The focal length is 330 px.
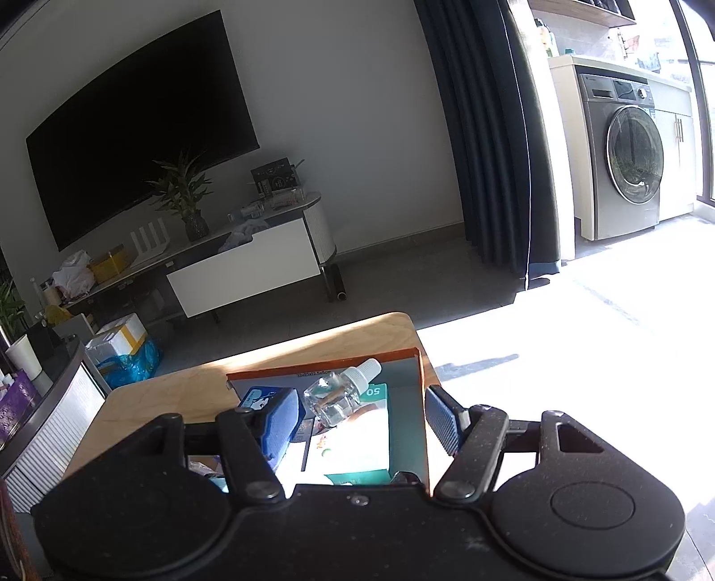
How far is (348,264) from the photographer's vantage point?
165.4cm

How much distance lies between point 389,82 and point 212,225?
1.045 meters

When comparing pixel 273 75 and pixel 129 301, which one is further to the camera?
pixel 129 301

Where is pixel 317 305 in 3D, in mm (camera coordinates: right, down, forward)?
(-173, -34, 1389)

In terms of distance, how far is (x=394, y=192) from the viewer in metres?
1.491

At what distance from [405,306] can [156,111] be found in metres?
1.402

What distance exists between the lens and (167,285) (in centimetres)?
146.3

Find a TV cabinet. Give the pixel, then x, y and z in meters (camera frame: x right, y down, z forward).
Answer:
(250, 267), at (-0.389, -0.166, 1.153)

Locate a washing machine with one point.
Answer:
(630,156)

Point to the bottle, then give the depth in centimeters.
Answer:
(335, 397), 27.4 centimeters

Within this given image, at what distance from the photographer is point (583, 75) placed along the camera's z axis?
2.820ft

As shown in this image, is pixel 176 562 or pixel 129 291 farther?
pixel 129 291

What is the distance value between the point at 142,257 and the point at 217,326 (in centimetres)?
53.1

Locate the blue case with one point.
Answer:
[256, 397]

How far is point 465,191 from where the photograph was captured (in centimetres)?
136.3

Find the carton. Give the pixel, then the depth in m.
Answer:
[361,442], 0.255 m

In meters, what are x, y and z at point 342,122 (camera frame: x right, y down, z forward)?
(-0.073, -0.843, 1.301)

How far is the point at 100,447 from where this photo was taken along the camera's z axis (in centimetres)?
35.9

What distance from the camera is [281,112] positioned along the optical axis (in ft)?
4.116

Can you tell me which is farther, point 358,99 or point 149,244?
point 149,244

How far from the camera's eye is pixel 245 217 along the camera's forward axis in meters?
1.231

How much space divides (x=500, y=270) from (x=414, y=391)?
1.121 m

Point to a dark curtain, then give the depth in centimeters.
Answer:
[483, 156], 106.8 centimeters
